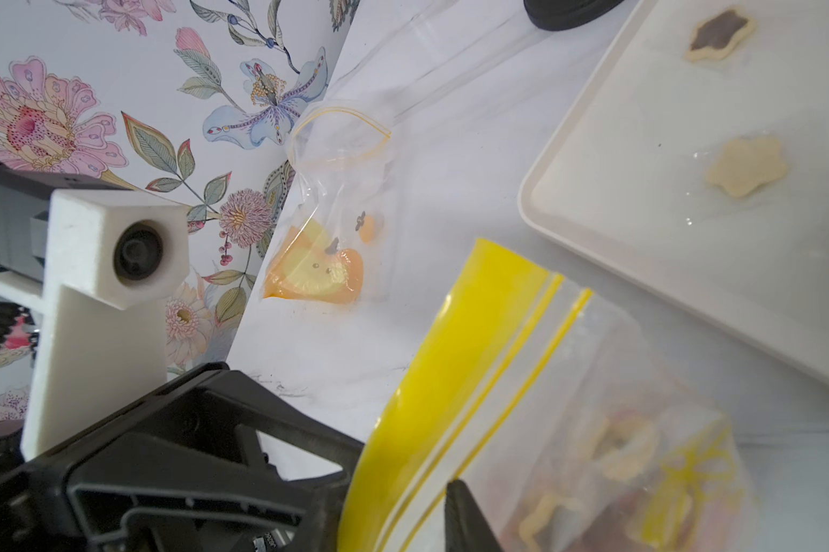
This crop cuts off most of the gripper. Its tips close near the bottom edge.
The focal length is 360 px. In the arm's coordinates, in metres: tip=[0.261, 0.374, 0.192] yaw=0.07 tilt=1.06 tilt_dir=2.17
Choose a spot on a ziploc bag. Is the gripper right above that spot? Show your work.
Ziploc bag: at (334, 255)
Going straight down, the gripper lands at: (583, 490)
Gap right in the image ≈ -0.199 m
Gap up in the image ≈ 0.207 m
Image right, in the arm's axes = (cos(yaw), sin(yaw)) = (cos(0.07), sin(0.07)) = (0.998, 0.070)
Image up, in the arm's axes = (-sin(yaw), cos(yaw)) = (-0.070, 0.998)
Move = gap right × image right + gap up × image up = -0.199 × (0.998, 0.070) + 0.207 × (-0.070, 0.998) = (-0.213, 0.193) m
Goal = tip + move = (0.261, 0.374) + (-0.213, 0.193) = (0.048, 0.567) m
Distance to move = √((-0.213)² + 0.193²) = 0.287 m
Lined up (within 0.02 m)? 0.287 ≥ 0.02, so no
